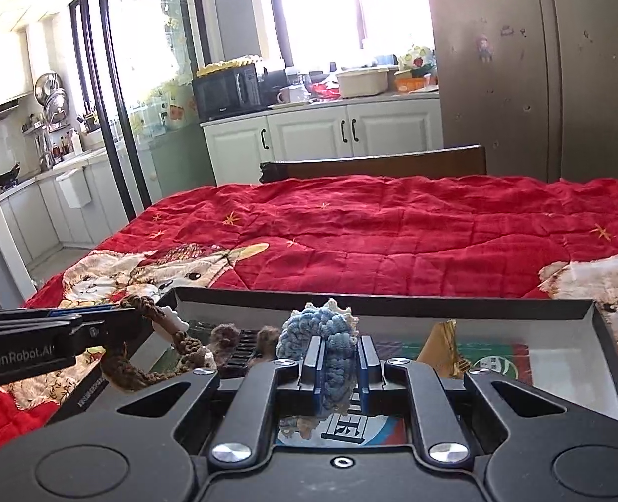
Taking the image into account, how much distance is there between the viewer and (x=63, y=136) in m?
3.122

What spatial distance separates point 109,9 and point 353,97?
1407mm

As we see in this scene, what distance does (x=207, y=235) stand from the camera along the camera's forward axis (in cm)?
49.1

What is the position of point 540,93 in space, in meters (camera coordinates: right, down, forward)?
(0.781, -0.553, 1.006)

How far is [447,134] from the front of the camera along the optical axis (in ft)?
4.030

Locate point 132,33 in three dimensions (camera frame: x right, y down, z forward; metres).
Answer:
(-1.047, -1.242, 1.690)

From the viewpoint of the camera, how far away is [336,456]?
56mm

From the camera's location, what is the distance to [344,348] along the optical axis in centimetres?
13.5

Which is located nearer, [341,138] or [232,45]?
[341,138]

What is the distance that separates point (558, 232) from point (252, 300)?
1.038ft

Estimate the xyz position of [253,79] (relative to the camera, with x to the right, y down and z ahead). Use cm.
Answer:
(-30.8, -91.5, 181.6)

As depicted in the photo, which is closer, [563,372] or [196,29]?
[563,372]

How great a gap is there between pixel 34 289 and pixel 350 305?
149.4cm

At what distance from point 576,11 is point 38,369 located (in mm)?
1484

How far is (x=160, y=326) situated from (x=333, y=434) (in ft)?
0.411

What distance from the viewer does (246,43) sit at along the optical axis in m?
2.104

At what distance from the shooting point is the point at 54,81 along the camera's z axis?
113.47 inches

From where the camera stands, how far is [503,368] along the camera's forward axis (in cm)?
19.6

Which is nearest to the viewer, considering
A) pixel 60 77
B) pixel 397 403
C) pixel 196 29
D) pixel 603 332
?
pixel 397 403

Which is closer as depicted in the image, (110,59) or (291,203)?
(291,203)

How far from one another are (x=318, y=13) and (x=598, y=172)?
1.808 m

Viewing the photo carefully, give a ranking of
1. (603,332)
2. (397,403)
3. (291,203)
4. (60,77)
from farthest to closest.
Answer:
1. (60,77)
2. (291,203)
3. (603,332)
4. (397,403)

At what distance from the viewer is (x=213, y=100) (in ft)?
6.594
